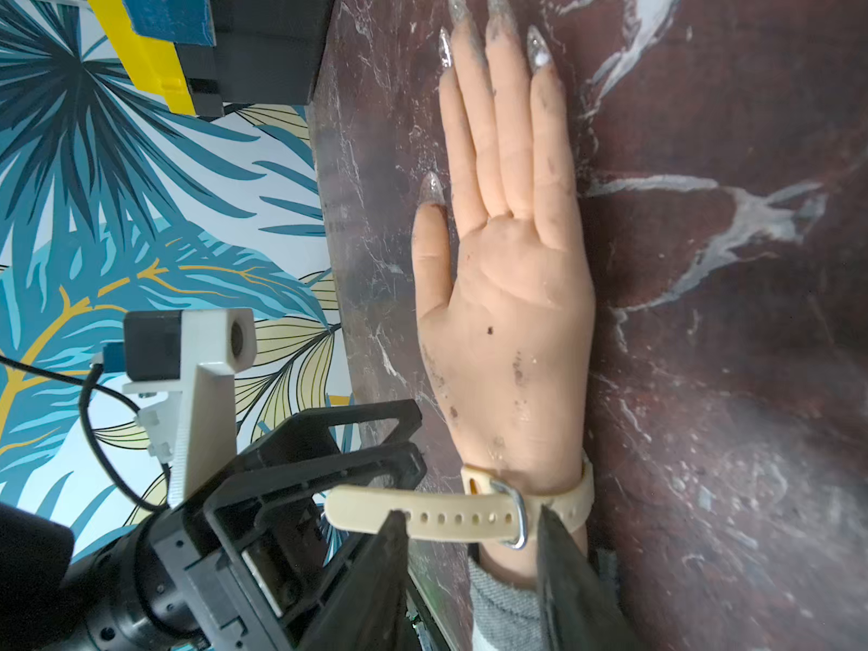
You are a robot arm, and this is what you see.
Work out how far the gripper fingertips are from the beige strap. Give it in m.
0.031

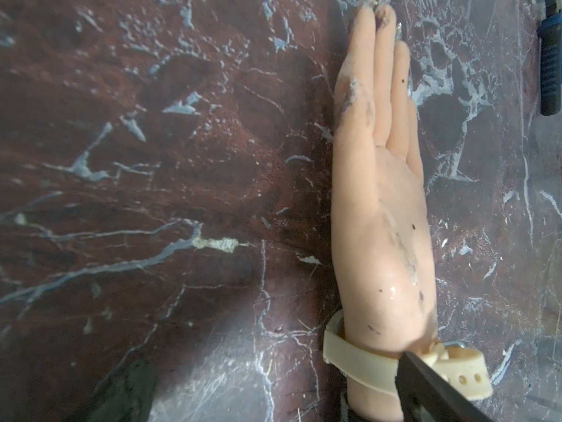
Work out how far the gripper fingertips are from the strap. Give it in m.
0.080

